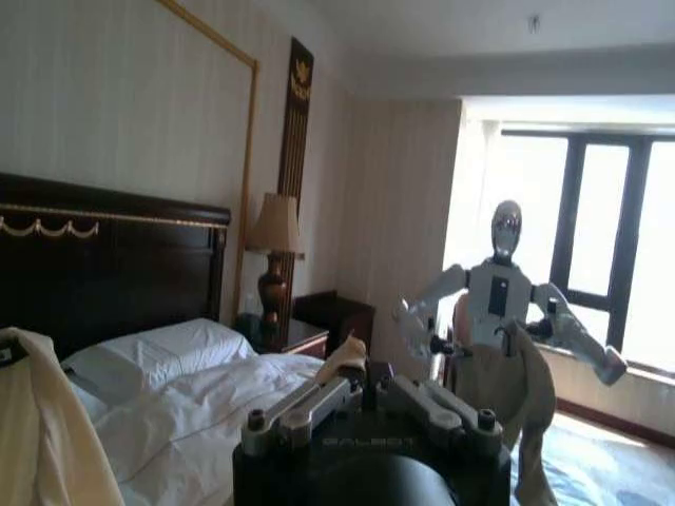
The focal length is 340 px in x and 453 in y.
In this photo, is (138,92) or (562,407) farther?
(562,407)

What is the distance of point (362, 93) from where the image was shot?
372.7cm

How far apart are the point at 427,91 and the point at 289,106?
1440mm

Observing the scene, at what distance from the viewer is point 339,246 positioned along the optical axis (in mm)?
3858

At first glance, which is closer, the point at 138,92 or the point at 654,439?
the point at 138,92

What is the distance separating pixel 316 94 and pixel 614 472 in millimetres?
3447

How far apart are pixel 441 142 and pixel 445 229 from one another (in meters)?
0.664

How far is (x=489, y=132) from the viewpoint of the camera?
13.648 ft

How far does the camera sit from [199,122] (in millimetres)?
2070

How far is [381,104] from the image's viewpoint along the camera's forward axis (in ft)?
12.232

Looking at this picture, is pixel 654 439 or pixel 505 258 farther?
pixel 654 439

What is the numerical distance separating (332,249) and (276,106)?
140.8 cm

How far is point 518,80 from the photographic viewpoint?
3.025 m

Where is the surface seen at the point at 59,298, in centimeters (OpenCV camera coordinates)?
(-122.5, 12.8, 147.7)

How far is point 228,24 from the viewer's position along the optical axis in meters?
2.173

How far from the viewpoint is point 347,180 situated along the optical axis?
12.642 ft

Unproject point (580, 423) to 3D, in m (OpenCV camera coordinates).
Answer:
(2.435, 1.250, 3.461)
